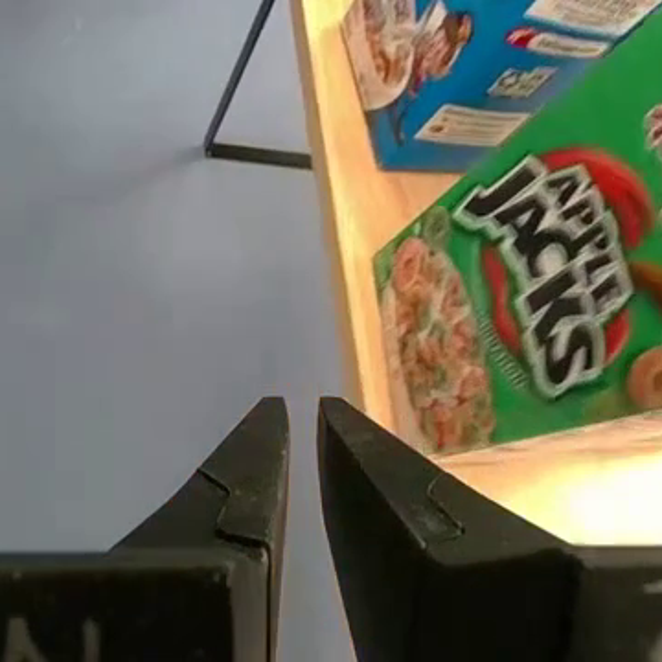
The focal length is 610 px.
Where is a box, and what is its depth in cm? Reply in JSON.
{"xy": [611, 285], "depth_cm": 11.7}
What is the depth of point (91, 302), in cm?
32.6
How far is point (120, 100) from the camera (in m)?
0.377
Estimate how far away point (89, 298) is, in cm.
32.7
